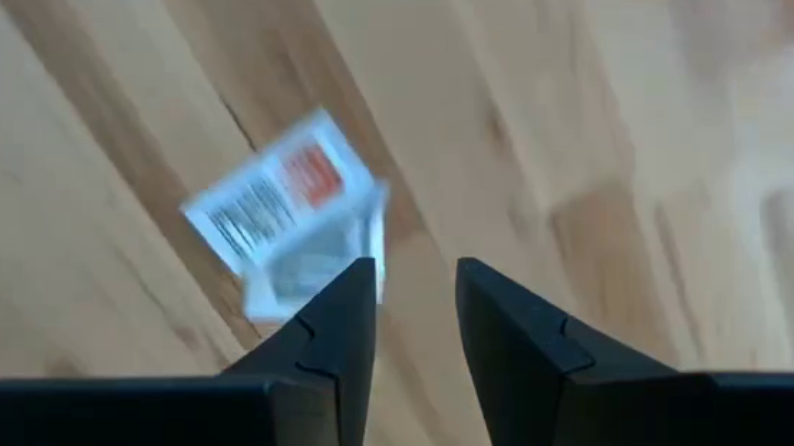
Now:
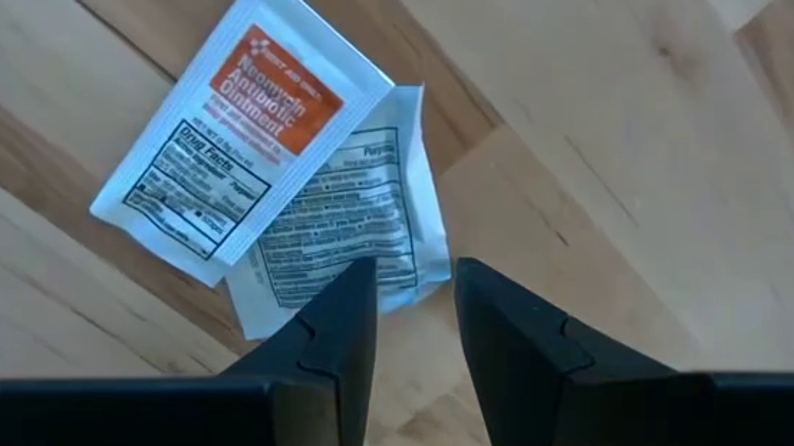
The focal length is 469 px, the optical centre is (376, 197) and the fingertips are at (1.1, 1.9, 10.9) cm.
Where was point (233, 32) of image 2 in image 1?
[301, 140]
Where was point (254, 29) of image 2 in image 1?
[314, 142]
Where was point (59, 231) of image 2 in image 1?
[157, 225]
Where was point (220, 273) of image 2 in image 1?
[246, 268]
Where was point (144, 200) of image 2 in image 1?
[220, 216]
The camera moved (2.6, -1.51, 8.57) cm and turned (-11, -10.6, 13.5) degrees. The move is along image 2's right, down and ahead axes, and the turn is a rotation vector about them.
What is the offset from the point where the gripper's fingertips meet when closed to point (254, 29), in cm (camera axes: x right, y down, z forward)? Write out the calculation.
In image 1: (314, 142)
Lens distortion: small
Without the rotation = (314, 142) rotated by (11, 10.6, -13.5) degrees = (378, 56)
Disparity in x = 378 - 254 = 124 px
Pixels from centre = 378 - 376 = 2 px
Depth = (focal length * move right - pixels from centre * move ahead) / disparity = (469 * 2.6 - 2 * 8.57) / 124 = (1219.4 - 17.14) / 124 = 1202.26 / 124 = 9.7 cm
Right of the camera = (x - centre x) * depth / focal length = (254 - 376) * 9.7 / 469 = -2.5 cm
Down from the camera = (y - centre y) * depth / focal length = (29 - 197) * 9.7 / 469 = -3.5 cm
Offset = (right, down, depth) - fingertips = (-2.5, -3.5, 9.7) - (1.1, 1.9, 10.9) = (-3.6, -5.4, -1.2) cm
Between the fingers? no
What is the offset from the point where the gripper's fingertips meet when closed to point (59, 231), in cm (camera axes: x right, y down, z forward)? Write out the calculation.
In image 1: (157, 225)
Lens distortion: small
Without the rotation = (157, 225) rotated by (11, 10.6, -13.5) degrees = (256, 174)
Disparity in x = 256 - 59 = 197 px
Pixels from centre = 256 - 376 = -120 px
Depth = (focal length * move right - pixels from centre * move ahead) / disparity = (469 * 2.6 - (-120) * 8.57) / 197 = (1219.4 - (-1028.4)) / 197 = 2247.8 / 197 = 11.4 cm
Right of the camera = (x - centre x) * depth / focal length = (59 - 376) * 11.4 / 469 = -7.7 cm
Down from the camera = (y - centre y) * depth / focal length = (231 - 197) * 11.4 / 469 = 0.8 cm
Offset = (right, down, depth) - fingertips = (-7.7, 0.8, 11.4) - (1.1, 1.9, 10.9) = (-8.8, -1.1, 0.5) cm
Between the fingers? no
